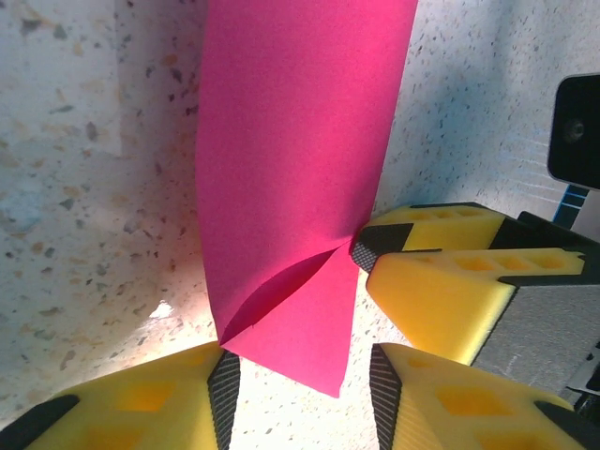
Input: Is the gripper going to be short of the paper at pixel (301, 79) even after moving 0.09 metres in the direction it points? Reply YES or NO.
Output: NO
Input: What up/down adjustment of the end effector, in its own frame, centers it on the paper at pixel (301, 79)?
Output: 0.063 metres up
